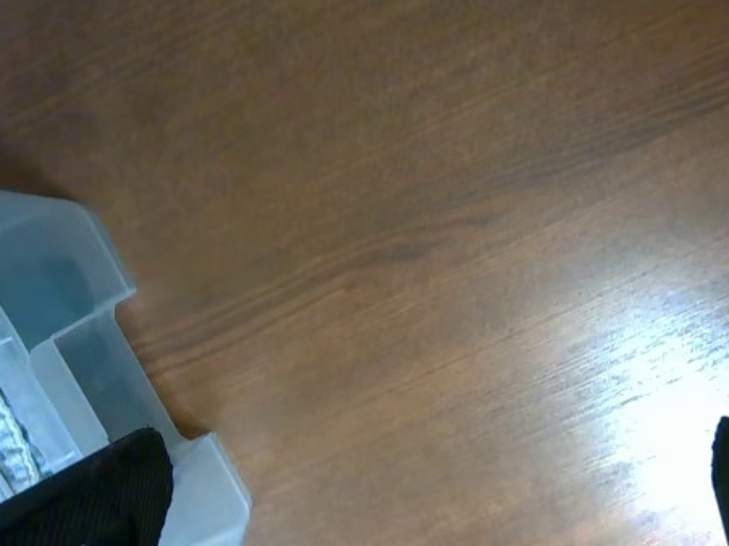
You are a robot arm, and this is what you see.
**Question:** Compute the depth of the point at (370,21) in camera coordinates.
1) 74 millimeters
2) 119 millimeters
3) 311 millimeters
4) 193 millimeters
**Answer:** 3

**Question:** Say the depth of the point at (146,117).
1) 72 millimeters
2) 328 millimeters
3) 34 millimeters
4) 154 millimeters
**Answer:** 2

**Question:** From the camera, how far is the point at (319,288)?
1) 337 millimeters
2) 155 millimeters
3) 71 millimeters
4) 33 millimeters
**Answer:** 1

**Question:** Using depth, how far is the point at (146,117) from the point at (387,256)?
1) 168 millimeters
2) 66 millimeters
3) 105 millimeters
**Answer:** 1

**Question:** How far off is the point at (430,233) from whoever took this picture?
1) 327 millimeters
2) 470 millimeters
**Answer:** 1

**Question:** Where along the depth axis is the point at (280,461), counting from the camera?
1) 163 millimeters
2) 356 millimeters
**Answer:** 2

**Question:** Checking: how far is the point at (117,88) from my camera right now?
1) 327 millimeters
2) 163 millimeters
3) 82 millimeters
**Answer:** 1

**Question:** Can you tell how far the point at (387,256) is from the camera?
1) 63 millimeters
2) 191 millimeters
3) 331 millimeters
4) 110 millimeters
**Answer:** 3

